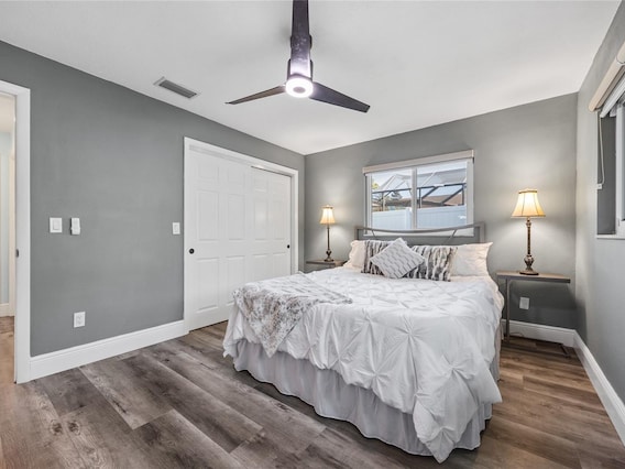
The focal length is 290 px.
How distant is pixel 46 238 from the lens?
2.21 meters

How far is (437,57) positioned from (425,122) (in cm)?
139

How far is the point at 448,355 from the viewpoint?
1.42 metres

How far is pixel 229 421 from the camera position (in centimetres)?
171

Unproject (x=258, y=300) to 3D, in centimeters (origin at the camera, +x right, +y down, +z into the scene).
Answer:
(-43, 50, 217)

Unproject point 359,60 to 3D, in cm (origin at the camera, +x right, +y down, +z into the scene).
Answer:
(37, -142, 235)

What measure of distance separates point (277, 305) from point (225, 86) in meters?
2.15

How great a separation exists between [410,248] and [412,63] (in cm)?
185

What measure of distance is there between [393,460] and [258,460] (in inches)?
26.5

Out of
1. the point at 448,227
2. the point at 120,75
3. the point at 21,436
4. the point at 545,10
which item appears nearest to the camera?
the point at 21,436

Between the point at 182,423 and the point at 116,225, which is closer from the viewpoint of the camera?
the point at 182,423

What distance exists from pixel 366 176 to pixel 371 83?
178 cm

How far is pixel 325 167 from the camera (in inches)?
190

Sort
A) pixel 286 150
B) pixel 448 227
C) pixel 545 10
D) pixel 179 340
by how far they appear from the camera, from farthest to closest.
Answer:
pixel 286 150
pixel 448 227
pixel 179 340
pixel 545 10

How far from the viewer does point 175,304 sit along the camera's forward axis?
3124mm

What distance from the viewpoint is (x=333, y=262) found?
14.1 feet

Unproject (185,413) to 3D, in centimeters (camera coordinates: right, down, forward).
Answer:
(-81, 113, 176)

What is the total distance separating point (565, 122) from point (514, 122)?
43 cm

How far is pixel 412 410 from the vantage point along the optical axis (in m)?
1.40

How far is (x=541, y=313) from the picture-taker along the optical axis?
3.13 meters

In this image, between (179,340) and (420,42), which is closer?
(420,42)

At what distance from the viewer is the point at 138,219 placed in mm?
2809
